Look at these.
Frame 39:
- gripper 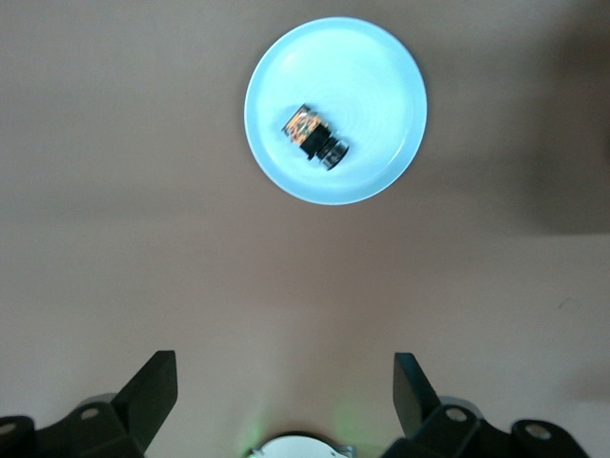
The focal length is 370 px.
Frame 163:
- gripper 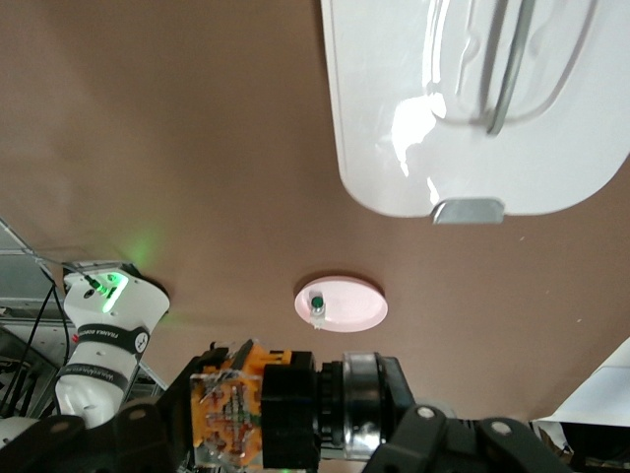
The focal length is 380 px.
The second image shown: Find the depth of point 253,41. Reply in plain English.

The distance from the camera to point 253,41 is 40.9 centimetres.

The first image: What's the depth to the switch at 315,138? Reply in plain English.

In camera coordinates, the switch at 315,138 has a depth of 37.5 centimetres.

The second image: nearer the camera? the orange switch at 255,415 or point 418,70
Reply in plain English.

In the comparison between the orange switch at 255,415 and point 418,70, the closer to the camera is the orange switch at 255,415.

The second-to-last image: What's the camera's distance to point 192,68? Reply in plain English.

Point 192,68 has a depth from the camera of 38.1 centimetres.

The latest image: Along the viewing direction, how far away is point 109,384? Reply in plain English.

Measured from the camera, point 109,384 is 63.3 centimetres away.

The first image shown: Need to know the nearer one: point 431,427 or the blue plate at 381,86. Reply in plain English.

Between point 431,427 and the blue plate at 381,86, the one that comes first in depth is point 431,427.

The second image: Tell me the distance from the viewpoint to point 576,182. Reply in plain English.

The range from the camera to point 576,182 is 32.4 centimetres.

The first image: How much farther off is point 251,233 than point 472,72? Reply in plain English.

The depth gap between point 472,72 and the farther point 251,233 is 9.7 centimetres.

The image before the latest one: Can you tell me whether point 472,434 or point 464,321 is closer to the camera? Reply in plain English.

Of point 472,434 and point 464,321, the one in front from the camera's view is point 472,434.

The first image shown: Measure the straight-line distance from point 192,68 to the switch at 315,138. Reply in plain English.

The straight-line distance between point 192,68 and the switch at 315,138 is 14.8 centimetres.

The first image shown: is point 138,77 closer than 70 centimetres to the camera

Yes.

